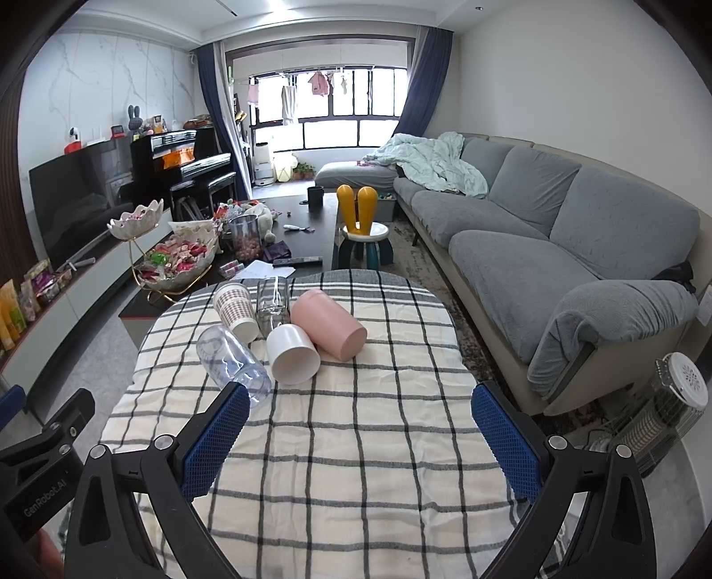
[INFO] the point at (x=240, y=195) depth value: 293.2 cm
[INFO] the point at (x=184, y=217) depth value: 200.7 cm
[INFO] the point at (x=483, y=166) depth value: 179.5 cm
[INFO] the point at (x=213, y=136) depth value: 259.3 cm
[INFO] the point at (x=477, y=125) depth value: 223.0 cm
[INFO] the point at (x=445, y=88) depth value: 240.2 cm
